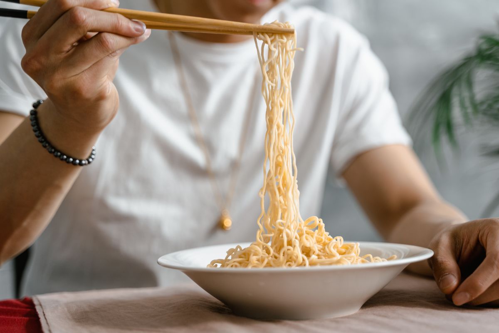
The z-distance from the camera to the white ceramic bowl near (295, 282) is 520mm.
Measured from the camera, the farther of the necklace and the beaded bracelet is the necklace.
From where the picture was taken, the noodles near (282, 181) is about 669mm away.
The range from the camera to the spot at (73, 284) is 895mm.
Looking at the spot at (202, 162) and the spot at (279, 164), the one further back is the spot at (202, 162).
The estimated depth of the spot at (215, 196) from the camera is 913mm.
